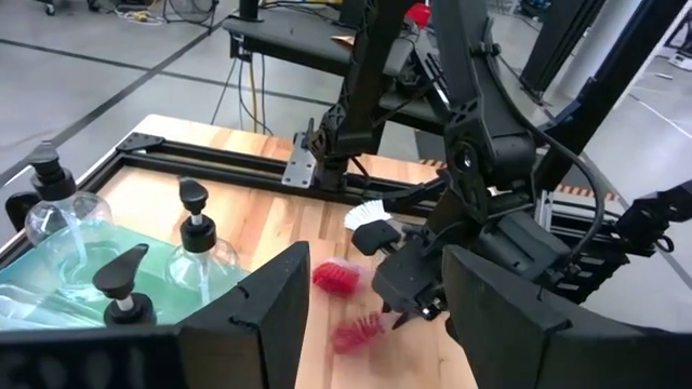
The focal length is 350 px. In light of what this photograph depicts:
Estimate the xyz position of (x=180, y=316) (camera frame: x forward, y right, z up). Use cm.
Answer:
(41.8, -20.3, -14.2)

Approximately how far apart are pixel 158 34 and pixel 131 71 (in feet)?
2.712

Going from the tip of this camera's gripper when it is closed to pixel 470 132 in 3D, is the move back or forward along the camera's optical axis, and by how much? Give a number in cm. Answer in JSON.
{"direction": "forward", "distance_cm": 19.8}

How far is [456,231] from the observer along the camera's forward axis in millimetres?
349

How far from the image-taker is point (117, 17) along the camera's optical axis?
329.5 cm

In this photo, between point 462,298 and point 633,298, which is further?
point 633,298

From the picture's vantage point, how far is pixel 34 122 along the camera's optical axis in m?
1.968

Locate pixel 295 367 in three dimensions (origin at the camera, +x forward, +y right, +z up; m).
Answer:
(0.087, -0.013, -0.042)

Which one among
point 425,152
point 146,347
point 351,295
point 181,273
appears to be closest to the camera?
point 146,347

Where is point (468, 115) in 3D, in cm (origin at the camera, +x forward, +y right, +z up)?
(31.0, 10.6, 7.4)

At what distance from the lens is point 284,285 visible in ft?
0.247

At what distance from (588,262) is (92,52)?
11.320 ft

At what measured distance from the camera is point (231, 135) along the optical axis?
731mm

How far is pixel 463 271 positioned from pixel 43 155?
39.0 centimetres

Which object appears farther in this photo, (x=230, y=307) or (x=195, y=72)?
(x=195, y=72)

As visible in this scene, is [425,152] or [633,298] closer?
[633,298]

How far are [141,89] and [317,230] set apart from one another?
8.108 ft

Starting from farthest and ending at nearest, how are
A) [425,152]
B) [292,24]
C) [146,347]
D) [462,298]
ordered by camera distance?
[425,152], [292,24], [462,298], [146,347]

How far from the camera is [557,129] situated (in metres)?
0.532

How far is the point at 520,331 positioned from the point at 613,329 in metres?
0.015

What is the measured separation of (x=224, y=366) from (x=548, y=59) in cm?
429.0

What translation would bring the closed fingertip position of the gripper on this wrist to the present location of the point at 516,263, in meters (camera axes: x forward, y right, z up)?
(0.183, 0.130, -0.036)

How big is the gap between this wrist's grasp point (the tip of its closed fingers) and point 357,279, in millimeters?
404

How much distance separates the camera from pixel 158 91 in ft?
8.039

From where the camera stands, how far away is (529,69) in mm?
3748

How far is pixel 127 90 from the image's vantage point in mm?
2390

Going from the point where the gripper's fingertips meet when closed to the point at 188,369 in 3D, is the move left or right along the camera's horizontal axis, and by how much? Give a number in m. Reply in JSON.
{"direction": "left", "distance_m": 0.028}
